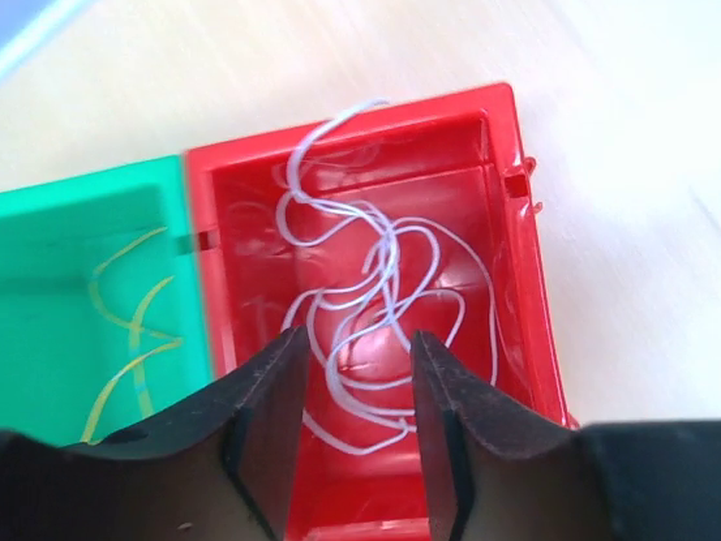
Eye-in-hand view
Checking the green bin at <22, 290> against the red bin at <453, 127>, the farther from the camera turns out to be the green bin.
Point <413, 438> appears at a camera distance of twenty-five centimetres.
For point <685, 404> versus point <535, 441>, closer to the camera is point <535, 441>.
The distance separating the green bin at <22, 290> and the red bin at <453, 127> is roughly twenty-one centimetres.
